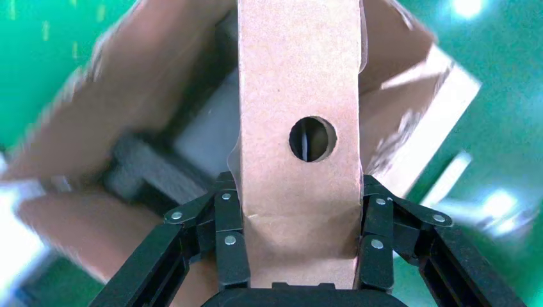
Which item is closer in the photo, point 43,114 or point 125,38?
point 125,38

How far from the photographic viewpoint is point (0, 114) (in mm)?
464

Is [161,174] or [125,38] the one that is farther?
[161,174]

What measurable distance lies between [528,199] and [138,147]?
2.463 feet

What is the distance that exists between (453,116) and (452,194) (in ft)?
0.513

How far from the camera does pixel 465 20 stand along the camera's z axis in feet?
1.748

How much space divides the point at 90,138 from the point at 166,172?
111 mm

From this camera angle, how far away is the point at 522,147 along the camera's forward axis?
0.560 metres

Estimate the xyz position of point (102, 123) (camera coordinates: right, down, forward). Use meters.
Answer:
(-0.218, -0.042, 0.355)

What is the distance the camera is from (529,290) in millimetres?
584

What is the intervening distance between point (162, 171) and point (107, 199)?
0.282 ft

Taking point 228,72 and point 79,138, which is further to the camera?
point 228,72

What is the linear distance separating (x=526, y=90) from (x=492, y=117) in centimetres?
8.9

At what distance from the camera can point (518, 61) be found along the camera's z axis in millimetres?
547

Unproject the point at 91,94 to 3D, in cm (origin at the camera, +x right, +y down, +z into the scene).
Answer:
(-19.8, -6.8, 30.2)

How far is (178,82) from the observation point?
0.450m

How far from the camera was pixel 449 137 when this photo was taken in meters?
0.545

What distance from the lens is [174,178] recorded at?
42.5cm

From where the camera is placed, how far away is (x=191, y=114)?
501 millimetres

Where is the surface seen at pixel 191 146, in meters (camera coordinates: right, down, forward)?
(-0.147, -0.018, 0.504)

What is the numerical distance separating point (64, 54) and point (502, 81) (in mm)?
812
